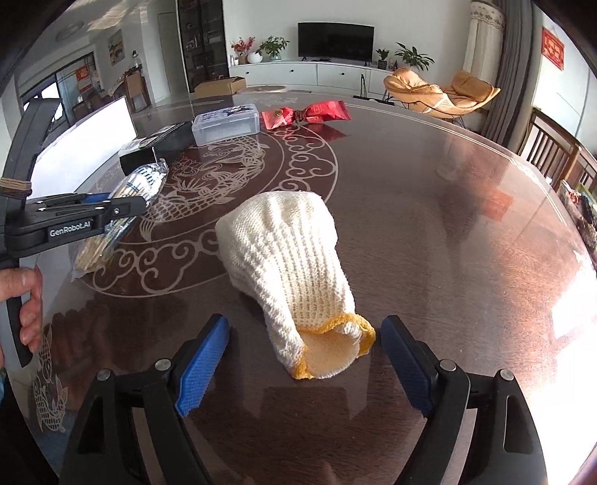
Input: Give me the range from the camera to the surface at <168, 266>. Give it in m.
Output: approximately 0.148 meters
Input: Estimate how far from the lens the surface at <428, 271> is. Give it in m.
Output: approximately 0.144 meters
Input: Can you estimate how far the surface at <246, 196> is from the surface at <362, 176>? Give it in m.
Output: approximately 0.113 meters
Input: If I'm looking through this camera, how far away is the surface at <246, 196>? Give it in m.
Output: approximately 0.193 meters
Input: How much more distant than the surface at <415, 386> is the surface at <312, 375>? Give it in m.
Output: approximately 0.021 meters
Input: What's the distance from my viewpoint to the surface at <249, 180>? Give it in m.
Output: approximately 0.208 meters
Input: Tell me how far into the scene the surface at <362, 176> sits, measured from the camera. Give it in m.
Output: approximately 0.211 meters
